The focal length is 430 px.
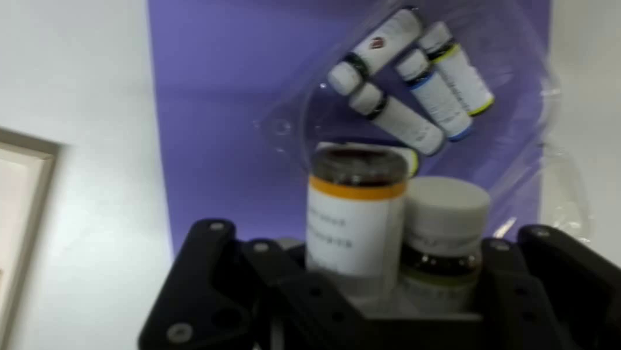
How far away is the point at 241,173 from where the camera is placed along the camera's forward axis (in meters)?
0.316

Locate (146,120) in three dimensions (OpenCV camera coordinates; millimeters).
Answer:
(-114, -38, 290)

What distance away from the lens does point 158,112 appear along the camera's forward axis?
11.48 inches

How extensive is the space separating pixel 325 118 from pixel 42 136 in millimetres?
197

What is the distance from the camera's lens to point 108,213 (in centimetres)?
29.2

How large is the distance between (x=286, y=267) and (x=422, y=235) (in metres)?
0.037

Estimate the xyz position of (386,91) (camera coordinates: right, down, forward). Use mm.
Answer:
(58, -64, 333)

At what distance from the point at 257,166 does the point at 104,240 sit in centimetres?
12.0

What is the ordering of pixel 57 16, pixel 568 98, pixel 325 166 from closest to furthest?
pixel 325 166 → pixel 57 16 → pixel 568 98

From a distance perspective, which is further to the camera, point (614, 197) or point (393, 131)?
point (614, 197)

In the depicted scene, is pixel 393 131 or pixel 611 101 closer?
pixel 393 131

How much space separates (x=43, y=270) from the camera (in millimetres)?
285

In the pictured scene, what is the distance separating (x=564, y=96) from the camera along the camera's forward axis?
0.397 meters

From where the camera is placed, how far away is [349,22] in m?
0.323

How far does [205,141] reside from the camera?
0.304 metres

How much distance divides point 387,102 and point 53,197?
0.796 feet

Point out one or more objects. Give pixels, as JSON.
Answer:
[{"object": "clear bowl", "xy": [516, 97]}]

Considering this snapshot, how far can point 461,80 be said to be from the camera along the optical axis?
331 millimetres
